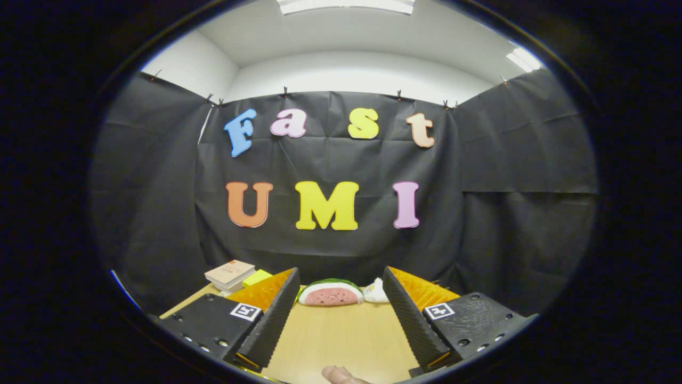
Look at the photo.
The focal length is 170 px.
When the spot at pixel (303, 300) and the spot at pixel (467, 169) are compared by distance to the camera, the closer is the spot at pixel (303, 300).
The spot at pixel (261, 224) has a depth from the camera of 36.5 inches.
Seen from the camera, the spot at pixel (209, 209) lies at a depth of 34.8 inches.
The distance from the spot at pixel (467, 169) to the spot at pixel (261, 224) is 56.0 inches.
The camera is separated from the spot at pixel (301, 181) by 38.3 inches.
